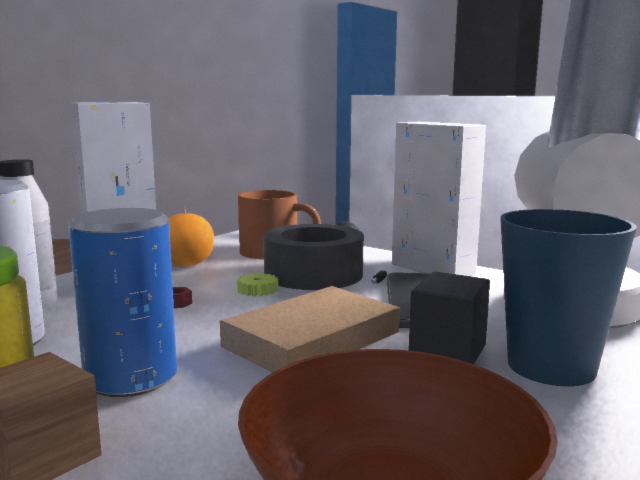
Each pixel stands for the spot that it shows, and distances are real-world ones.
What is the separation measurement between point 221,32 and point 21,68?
42.56 inches

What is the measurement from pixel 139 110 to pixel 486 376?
1.427 feet

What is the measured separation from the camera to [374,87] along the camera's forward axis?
258.6 centimetres

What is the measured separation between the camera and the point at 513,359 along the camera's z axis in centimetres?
46.3

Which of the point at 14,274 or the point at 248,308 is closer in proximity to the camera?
the point at 14,274

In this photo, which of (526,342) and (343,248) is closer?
(526,342)

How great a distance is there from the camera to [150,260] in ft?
1.341

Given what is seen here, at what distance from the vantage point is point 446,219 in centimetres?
68.0

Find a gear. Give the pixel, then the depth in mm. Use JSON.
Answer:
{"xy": [257, 284], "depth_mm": 633}

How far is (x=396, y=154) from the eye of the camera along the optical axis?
0.720 metres

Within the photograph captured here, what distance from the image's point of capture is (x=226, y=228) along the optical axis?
3.374 metres

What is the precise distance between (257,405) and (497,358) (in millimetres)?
236

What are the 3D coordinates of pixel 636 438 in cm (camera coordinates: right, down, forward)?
(19.4, 12.1, 37.5)

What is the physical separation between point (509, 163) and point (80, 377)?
2.663 ft

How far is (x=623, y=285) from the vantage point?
22.01 inches

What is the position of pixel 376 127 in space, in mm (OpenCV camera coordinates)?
(104, -207, 1128)

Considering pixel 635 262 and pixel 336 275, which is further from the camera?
pixel 635 262

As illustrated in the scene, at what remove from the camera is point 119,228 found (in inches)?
15.52

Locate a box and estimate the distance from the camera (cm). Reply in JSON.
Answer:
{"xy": [437, 196], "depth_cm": 68.4}
